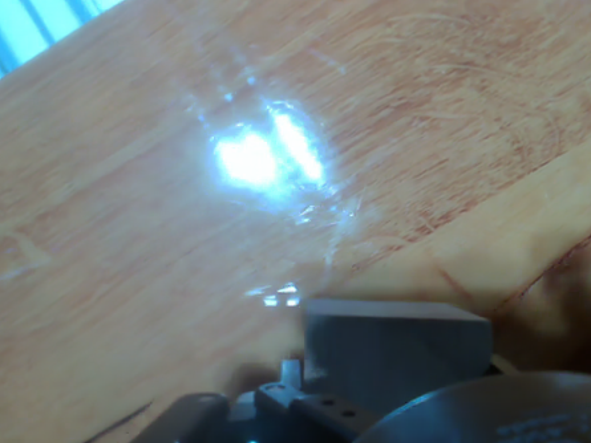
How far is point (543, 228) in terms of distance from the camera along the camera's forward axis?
0.278 m

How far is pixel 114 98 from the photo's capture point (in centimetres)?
27.9

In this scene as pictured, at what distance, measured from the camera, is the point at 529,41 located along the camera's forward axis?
27.8 centimetres

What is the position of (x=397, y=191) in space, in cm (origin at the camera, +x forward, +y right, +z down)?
(27.9, 4.7, -1.4)

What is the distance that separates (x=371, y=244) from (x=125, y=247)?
0.376ft

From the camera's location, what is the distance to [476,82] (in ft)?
0.913

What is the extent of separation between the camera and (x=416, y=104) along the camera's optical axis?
27.9 cm

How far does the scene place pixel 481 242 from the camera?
279 mm

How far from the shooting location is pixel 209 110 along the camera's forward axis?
0.279 metres

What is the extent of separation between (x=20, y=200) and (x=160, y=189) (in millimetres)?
65

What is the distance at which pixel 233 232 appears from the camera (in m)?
0.279

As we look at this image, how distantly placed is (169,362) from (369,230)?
112mm

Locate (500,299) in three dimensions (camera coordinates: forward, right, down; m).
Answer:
(0.279, 0.094, 0.036)

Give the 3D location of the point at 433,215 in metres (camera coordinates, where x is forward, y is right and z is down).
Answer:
(0.279, 0.064, -0.003)

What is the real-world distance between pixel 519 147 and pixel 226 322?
0.158m

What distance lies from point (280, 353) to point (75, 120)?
0.145m

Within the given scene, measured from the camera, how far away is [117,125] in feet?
0.916
